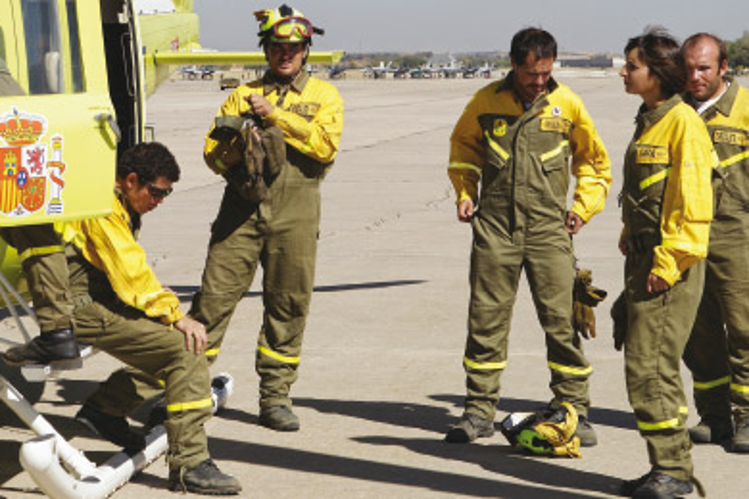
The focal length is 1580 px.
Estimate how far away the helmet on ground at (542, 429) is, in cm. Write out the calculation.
Opposite edges: (503, 427), (578, 427)
Real span ≈ 30.9 cm
Span in the image = 578 − 503 = 75 px
Distance from the camera = focal length × real span ÷ span in the image = 1580 × 30.9 ÷ 75 = 651.0 cm
